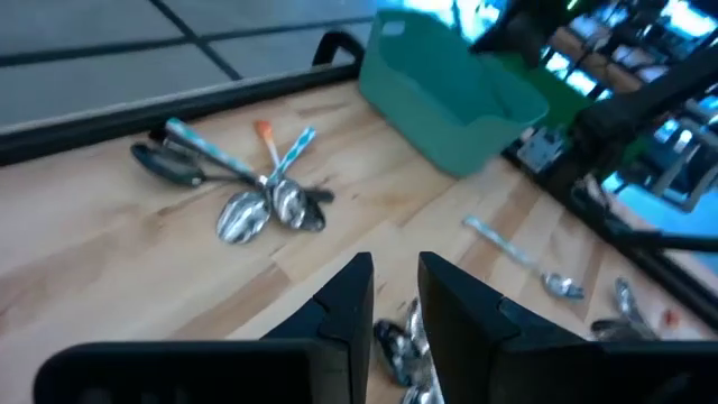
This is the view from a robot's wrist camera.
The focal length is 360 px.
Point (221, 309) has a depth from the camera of 12 inches.
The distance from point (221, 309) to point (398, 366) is 6 inches.
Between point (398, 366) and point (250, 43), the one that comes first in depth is point (398, 366).
